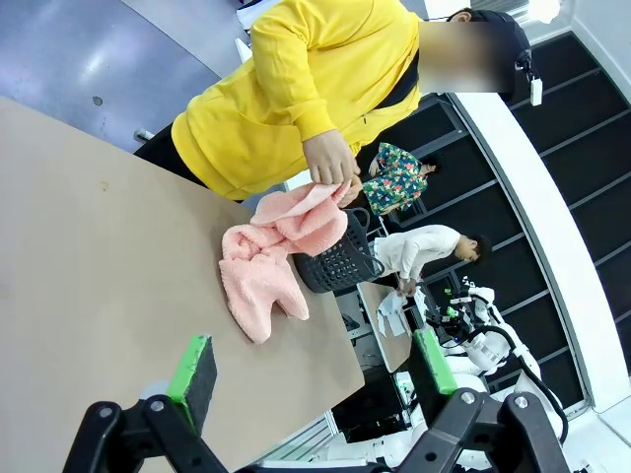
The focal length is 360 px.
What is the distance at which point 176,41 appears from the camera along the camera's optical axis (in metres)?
2.82

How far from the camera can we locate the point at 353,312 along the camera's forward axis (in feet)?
9.00

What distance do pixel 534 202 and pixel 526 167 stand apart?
504 millimetres

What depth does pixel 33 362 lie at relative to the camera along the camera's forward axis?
299 millimetres

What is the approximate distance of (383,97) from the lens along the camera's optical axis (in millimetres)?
827

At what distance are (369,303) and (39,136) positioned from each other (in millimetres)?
1971

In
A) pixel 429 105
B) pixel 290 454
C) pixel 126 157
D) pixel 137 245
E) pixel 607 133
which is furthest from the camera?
pixel 429 105

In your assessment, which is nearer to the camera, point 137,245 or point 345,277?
point 137,245

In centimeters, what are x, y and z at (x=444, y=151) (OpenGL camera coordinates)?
(191.5, 135.2, -495.6)

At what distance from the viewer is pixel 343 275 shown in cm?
107.7

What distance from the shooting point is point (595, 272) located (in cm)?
355.1

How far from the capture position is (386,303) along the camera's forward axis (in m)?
2.45

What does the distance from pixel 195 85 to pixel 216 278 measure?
288.6 cm

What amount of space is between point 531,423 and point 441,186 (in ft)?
17.04

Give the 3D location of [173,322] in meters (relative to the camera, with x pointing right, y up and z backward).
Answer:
(-0.234, -0.133, -0.548)

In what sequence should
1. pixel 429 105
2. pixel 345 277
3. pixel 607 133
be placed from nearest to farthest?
pixel 345 277 → pixel 607 133 → pixel 429 105

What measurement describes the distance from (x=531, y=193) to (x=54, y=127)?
4.95 metres

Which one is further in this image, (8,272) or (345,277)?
(345,277)

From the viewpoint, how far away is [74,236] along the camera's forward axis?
431 mm

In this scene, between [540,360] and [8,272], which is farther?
[540,360]

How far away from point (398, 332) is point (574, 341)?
3033 mm

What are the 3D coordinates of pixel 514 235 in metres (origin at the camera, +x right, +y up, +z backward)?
(2.724, 0.100, -4.376)

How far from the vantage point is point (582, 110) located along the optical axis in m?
3.82
